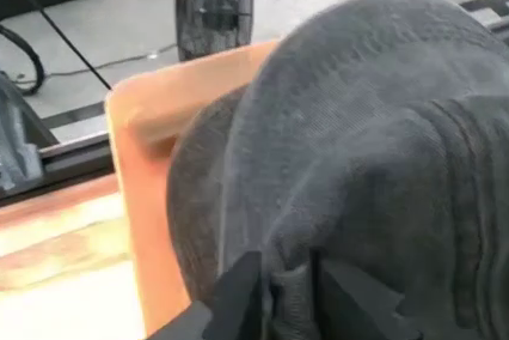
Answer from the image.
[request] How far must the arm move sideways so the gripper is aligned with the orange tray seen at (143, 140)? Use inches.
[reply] Just about 3.0 inches to the left.
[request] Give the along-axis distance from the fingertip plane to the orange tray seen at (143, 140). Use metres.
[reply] That'd be 0.129 metres.
